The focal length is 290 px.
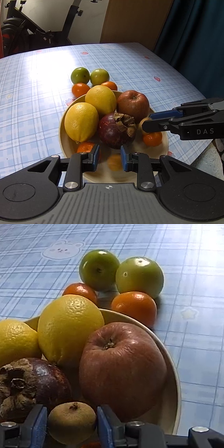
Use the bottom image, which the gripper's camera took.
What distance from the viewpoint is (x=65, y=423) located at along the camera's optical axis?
0.131m

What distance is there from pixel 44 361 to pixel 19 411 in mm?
40

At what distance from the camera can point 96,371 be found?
6.92 inches

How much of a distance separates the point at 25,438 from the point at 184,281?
243 mm

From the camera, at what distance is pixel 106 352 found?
17.7 cm

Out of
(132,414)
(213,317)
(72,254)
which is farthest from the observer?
(72,254)

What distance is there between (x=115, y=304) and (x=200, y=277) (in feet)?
0.341

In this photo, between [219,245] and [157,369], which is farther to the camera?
[219,245]

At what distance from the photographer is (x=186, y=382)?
217mm

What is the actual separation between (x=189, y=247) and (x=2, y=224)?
1.314 ft

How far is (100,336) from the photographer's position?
191 mm

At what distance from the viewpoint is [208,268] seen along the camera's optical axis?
300mm

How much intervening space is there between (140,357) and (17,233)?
0.407m

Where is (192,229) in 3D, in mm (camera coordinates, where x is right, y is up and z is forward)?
(109, 137, 360)

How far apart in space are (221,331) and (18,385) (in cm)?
17.0

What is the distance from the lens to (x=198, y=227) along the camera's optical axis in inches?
14.21

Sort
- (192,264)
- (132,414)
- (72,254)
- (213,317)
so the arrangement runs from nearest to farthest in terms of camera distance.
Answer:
(132,414) < (213,317) < (192,264) < (72,254)

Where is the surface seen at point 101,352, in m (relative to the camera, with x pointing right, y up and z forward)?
(-0.006, -0.010, 0.179)

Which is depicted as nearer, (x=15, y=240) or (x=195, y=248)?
(x=195, y=248)

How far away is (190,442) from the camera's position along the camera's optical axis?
8.7cm

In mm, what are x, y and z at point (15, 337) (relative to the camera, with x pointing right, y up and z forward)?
(-75, -1, 220)

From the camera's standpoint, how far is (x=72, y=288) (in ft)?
0.906
